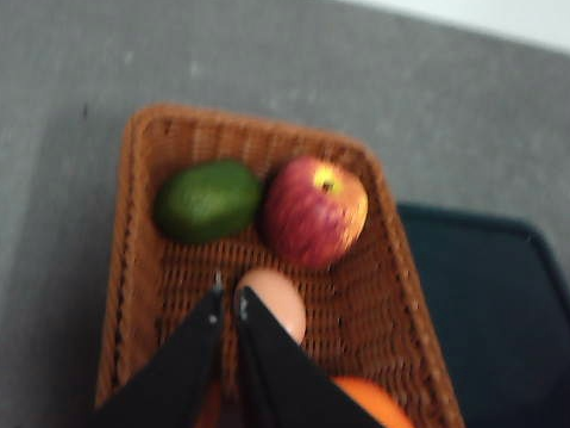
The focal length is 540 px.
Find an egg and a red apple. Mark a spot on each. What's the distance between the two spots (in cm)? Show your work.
Egg: pixel (276, 291), depth ≈ 33.9 cm
Red apple: pixel (317, 202), depth ≈ 35.3 cm
Difference in the image plane ≈ 6.2 cm
Depth difference = 35.3 − 33.9 = 1.4 cm
Distance = √(difference in the image plane² + depth difference²) = √(6.2² + 1.4²) = 6.4 cm
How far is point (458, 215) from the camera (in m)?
0.494
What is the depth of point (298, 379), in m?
0.086
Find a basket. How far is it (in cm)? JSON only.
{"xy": [369, 323], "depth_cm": 36.4}
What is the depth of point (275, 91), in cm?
54.6
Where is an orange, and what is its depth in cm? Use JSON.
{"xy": [369, 396], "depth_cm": 29.0}
